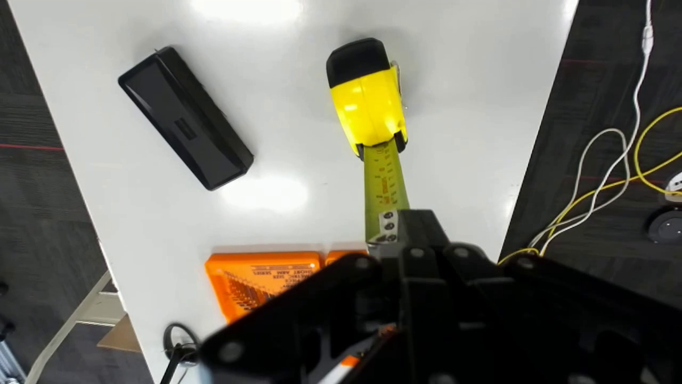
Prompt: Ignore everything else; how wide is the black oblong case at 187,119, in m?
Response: 0.053 m.

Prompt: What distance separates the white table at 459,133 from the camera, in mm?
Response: 353 mm.

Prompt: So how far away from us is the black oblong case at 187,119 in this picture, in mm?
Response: 330 mm.

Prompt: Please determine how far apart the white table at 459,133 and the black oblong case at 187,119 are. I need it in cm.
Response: 23.7 cm.

